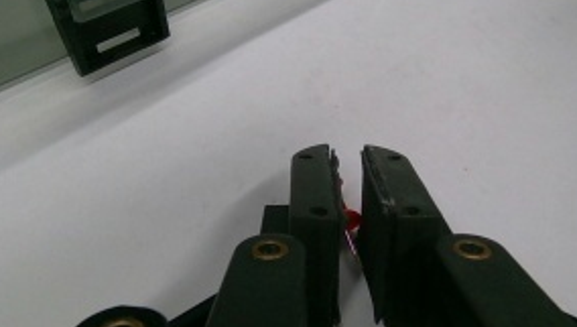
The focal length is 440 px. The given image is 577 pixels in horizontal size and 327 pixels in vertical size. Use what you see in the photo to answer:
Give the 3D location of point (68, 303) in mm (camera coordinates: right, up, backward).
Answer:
(-46, -30, -94)

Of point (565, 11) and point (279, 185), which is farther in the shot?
point (565, 11)

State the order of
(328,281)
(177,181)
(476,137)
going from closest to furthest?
(328,281) < (177,181) < (476,137)

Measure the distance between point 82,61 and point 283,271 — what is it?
84 millimetres

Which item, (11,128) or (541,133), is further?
(541,133)

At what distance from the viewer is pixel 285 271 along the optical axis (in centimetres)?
6.4

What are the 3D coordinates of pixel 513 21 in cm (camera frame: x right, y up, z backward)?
(8.7, 5.5, -16.8)

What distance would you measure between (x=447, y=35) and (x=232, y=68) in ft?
0.261

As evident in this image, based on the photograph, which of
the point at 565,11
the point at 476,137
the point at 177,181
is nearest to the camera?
the point at 177,181

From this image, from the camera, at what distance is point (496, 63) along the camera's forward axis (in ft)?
0.504

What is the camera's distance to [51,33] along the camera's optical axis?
4.52 inches

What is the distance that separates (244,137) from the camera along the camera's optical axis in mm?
122

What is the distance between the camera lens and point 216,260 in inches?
4.06

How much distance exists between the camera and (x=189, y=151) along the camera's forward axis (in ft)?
0.385

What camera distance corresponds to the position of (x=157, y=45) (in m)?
0.135

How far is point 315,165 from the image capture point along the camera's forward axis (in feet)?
0.292

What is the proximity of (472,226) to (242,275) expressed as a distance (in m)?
0.078

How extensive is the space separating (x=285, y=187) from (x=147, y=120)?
41mm

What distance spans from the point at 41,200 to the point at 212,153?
0.134 ft

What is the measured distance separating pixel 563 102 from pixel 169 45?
0.436 feet

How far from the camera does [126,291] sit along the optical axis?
0.318 feet

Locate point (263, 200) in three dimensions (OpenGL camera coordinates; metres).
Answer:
(-0.006, -0.009, -0.113)
